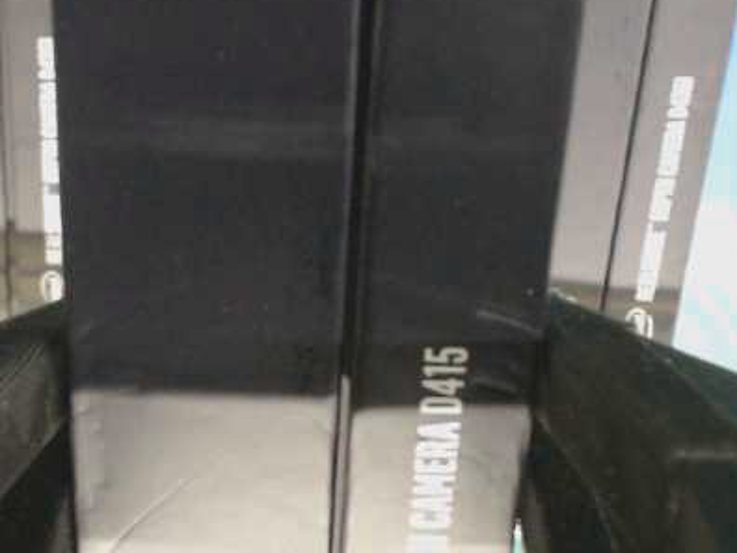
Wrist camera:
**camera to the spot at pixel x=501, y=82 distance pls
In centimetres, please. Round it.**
about 12 cm

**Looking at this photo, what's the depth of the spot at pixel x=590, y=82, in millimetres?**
about 306 mm

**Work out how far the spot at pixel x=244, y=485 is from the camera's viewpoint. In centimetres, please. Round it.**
about 14 cm

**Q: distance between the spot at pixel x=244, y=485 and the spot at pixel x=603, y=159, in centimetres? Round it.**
about 20 cm

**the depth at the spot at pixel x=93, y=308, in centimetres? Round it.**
about 13 cm

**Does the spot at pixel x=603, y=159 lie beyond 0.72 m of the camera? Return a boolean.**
false

